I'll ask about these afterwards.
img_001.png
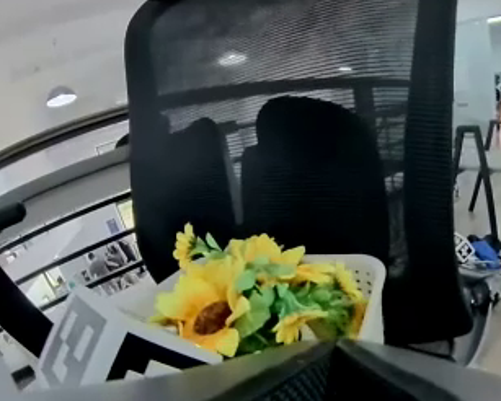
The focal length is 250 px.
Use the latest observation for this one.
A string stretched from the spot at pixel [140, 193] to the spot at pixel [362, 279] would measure 341 millimetres.
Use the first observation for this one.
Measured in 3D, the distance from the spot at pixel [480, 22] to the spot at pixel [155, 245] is 5588 millimetres.
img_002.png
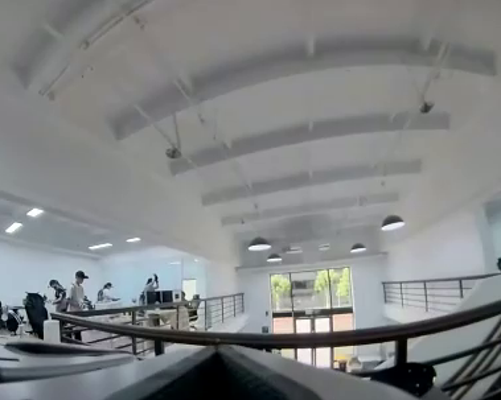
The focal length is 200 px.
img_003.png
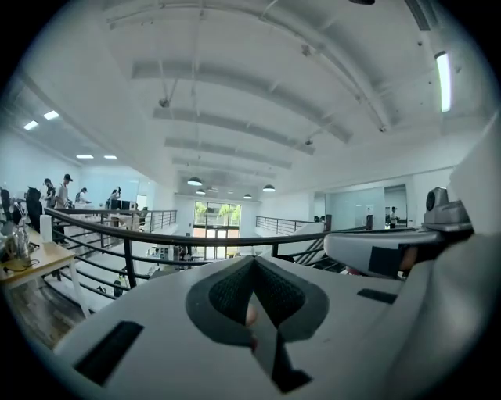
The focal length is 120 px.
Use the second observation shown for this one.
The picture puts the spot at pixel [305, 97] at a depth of 2925 millimetres.
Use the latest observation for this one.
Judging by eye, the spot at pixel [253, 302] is 547 millimetres from the camera.
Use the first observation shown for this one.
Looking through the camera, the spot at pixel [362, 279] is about 197 millimetres away.
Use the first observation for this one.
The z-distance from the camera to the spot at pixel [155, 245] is 391 millimetres.
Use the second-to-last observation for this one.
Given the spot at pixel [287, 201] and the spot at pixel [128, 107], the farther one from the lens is the spot at pixel [287, 201].
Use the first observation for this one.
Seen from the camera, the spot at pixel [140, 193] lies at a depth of 394 millimetres.
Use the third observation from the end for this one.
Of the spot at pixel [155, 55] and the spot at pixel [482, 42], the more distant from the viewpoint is the spot at pixel [482, 42].
